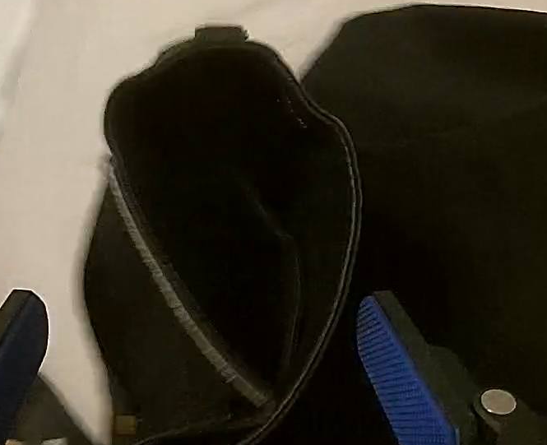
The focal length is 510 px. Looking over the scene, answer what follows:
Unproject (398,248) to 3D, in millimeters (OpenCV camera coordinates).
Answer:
(54, 12, 214)

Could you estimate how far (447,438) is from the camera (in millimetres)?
74

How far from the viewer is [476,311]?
0.185 meters

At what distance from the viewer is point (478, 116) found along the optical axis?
0.197 meters

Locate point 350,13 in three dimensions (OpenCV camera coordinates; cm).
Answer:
(5.1, -12.9, 29.8)

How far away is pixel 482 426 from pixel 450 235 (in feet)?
0.428

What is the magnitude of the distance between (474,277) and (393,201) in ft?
0.166

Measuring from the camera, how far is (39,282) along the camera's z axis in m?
0.618

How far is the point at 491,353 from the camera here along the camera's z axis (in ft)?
0.584

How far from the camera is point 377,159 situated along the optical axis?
0.744 feet

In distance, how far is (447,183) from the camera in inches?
7.93

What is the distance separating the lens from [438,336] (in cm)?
19.6

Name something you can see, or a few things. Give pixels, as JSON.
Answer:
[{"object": "lifted waistband", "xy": [239, 228]}]

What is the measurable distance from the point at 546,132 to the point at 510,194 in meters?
0.028
